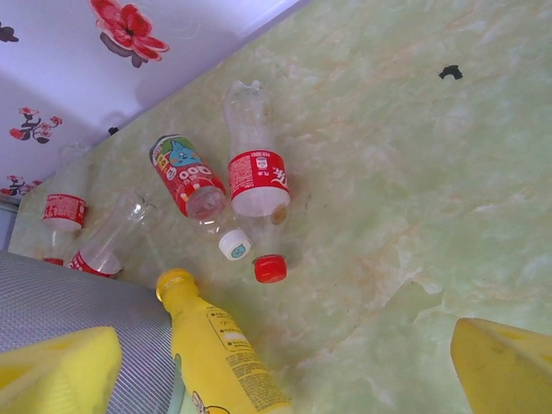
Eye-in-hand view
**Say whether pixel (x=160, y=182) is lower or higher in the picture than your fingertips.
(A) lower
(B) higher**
B

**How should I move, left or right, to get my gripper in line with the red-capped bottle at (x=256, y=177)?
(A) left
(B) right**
A

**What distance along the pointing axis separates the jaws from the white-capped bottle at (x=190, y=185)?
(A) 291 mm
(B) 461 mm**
A

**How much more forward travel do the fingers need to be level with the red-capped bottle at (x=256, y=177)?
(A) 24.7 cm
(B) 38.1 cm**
A

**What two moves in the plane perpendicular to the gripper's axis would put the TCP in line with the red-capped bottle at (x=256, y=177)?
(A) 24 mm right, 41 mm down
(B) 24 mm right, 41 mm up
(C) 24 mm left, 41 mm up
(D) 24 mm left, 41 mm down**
D

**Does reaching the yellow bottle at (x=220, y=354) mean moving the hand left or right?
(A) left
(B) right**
A

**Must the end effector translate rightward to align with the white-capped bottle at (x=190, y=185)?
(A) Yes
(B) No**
B

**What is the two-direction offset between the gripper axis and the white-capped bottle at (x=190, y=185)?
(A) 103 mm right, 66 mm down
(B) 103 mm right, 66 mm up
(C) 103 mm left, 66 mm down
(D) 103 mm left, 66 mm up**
C

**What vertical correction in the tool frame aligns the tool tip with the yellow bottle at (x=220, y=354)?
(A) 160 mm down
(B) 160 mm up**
A

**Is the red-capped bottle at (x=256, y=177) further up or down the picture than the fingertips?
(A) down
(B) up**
B

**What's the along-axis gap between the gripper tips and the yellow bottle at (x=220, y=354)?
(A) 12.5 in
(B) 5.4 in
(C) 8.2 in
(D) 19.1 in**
B

